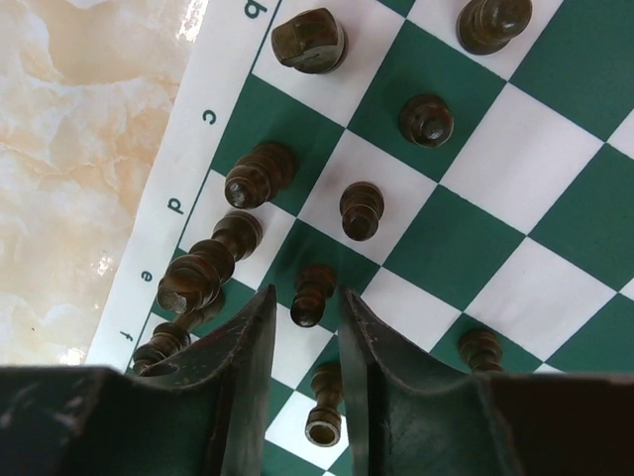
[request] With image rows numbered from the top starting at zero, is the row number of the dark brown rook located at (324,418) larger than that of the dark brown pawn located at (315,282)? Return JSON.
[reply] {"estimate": "yes"}
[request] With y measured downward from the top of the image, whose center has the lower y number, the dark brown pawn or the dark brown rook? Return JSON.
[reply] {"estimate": "the dark brown pawn"}
